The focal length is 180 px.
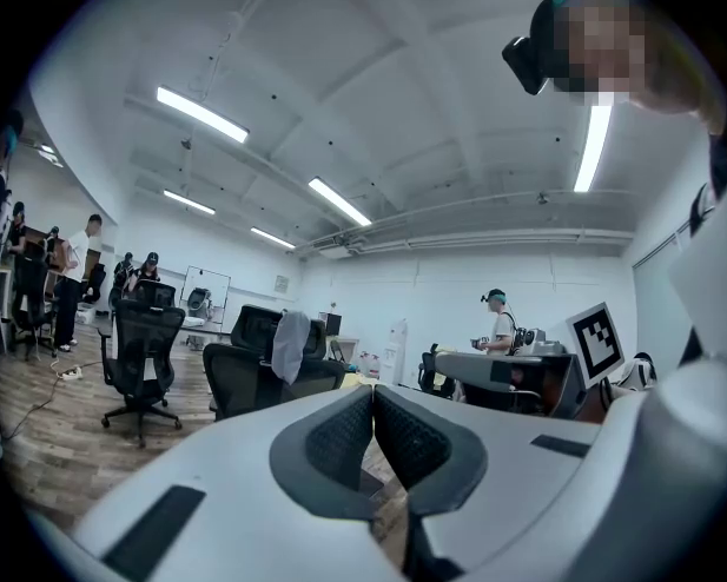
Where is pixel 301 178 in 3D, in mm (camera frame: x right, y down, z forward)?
(-1252, -2246, 3134)

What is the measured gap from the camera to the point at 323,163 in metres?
2.769

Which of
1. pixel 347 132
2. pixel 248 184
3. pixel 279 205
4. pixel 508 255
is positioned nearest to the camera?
pixel 347 132

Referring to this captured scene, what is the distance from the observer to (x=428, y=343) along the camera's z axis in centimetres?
326.3

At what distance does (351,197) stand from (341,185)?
37.9 centimetres

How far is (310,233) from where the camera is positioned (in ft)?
17.056

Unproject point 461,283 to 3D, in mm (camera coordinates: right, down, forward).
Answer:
(1881, -155, 3160)

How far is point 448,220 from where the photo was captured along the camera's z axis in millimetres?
3258

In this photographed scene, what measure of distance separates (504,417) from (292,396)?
2.266 ft

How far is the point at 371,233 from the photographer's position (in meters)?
4.198

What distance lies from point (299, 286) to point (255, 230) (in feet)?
8.569

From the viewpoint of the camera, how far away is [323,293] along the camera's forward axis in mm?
5358

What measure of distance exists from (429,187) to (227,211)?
5.011 meters

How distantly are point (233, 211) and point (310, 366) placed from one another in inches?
201.00

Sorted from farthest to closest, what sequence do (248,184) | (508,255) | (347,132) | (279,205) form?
(279,205), (248,184), (508,255), (347,132)

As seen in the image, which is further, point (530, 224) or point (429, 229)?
point (429, 229)

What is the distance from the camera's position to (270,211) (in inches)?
167.64

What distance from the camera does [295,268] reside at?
20.346 ft

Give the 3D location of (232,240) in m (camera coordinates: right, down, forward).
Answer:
(-3.833, -1.481, 4.498)

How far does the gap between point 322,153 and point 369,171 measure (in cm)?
87.6

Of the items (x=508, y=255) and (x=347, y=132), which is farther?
(x=508, y=255)

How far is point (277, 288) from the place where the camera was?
5655 mm

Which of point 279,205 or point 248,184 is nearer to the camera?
point 248,184
